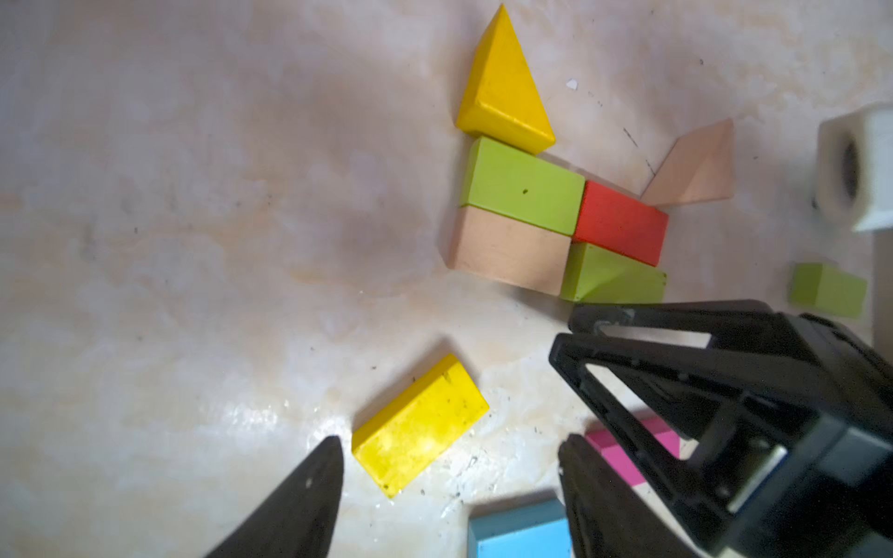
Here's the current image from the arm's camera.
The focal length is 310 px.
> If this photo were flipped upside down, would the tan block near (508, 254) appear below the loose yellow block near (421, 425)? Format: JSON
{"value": "yes"}
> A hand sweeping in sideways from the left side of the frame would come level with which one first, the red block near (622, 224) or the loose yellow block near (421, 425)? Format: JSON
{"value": "the loose yellow block"}
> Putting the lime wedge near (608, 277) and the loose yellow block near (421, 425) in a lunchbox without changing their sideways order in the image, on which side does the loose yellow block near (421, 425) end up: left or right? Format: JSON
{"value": "left"}
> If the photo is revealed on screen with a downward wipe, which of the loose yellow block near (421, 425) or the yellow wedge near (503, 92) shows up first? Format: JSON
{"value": "the yellow wedge"}
